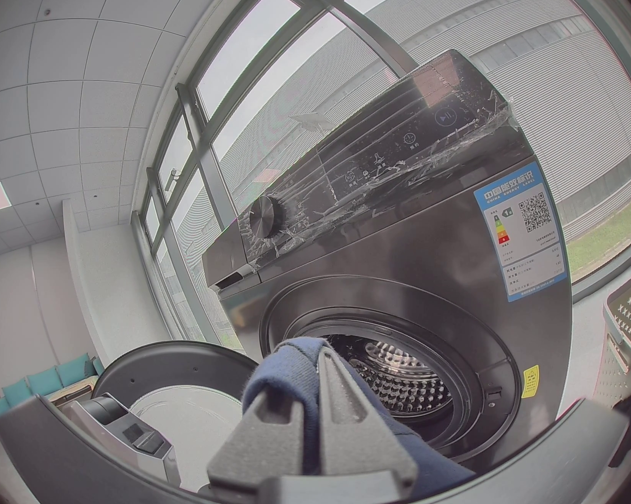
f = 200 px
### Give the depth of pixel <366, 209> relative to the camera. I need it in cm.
19.2

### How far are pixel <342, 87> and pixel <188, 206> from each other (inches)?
76.6

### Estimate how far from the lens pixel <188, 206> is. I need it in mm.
1938

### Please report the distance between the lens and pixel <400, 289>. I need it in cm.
20.2

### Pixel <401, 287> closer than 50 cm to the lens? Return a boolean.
True

